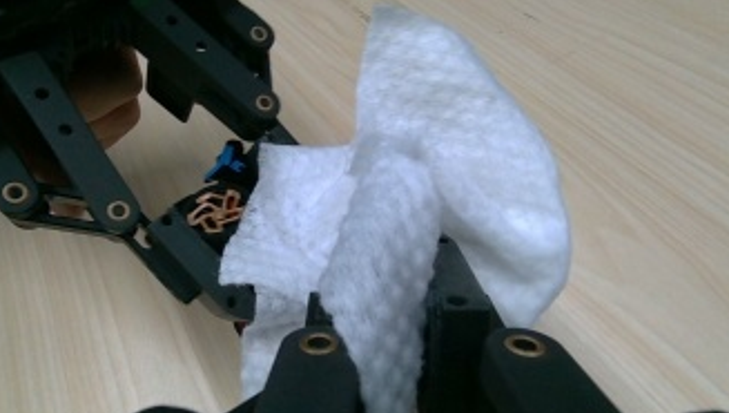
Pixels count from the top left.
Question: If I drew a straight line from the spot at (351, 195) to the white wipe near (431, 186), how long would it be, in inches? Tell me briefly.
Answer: 0.6 inches

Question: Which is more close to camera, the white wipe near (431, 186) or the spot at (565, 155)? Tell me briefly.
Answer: The white wipe near (431, 186), it seems.

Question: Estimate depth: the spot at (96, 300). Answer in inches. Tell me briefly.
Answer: About 7.7 inches from the camera.

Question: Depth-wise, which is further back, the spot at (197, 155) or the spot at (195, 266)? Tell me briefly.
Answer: The spot at (197, 155) is further.

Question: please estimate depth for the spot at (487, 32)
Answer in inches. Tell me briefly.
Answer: Roughly 12.0 inches.

